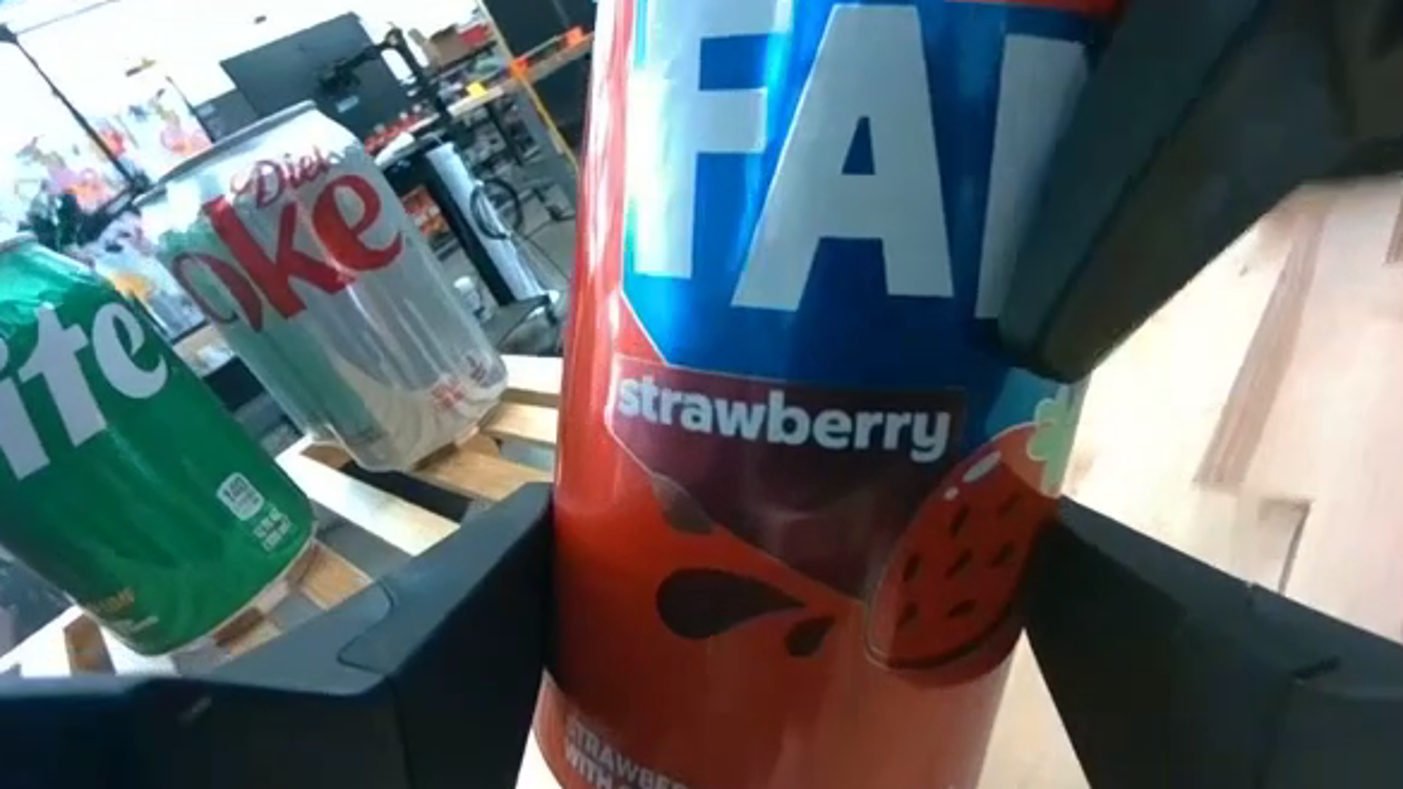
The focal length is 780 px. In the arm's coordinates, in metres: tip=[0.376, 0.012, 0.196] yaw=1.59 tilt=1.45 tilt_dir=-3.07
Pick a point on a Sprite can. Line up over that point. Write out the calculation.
Sprite can: pixel (99, 473)
Where the gripper would land: (788, 518)
Error right in the image: about -0.181 m
Error up in the image: about 0.082 m
Image right, in the arm's axes = (cos(yaw), sin(yaw)) = (cos(1.59), sin(1.59)) = (-0.019, 1.000)
Image up, in the arm's axes = (-sin(yaw), cos(yaw)) = (-1.000, -0.019)
Move = error right * image right + error up * image up = -0.181 * (-0.019, 1.000) + 0.082 * (-1.000, -0.019) = (-0.079, -0.183) m
Goal = tip + move = (0.376, 0.012) + (-0.079, -0.183) = (0.297, -0.171) m
Length of the move = sqrt((-0.079)^2 + (-0.183)^2) = 0.199 m
Lined up to begin with (within 0.02 m)? 0.199 >= 0.02, so no
